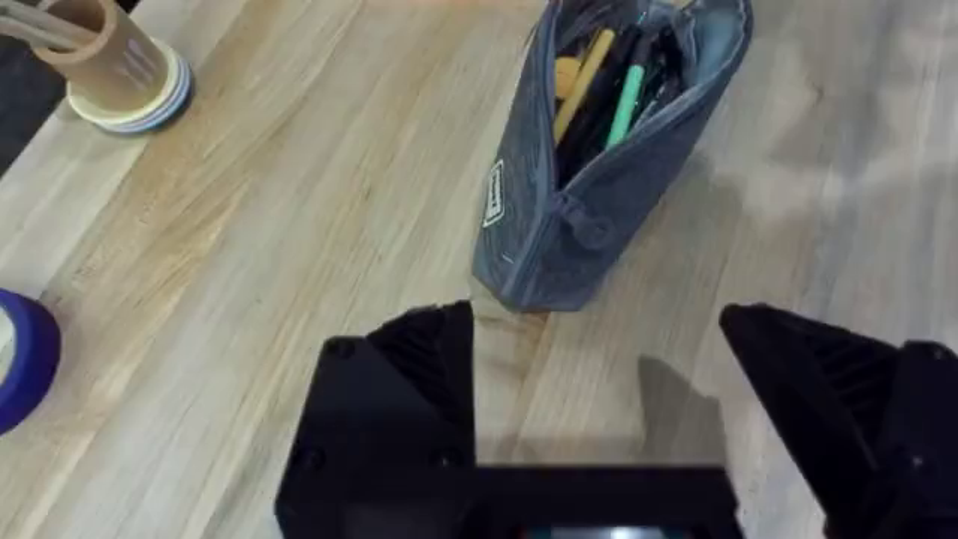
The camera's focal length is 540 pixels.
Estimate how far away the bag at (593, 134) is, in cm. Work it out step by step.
Actual size ≈ 10.2 cm
Endpoints: (517, 91), (672, 179)
Size in the image = √((672 - 517)² + (179 - 91)²) = 178 px
Depth = focal length · actual size / size in the image = 540 · 10.2 / 178 = 30.9 cm
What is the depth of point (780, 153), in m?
0.37
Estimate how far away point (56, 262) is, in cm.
37.3
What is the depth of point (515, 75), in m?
0.40
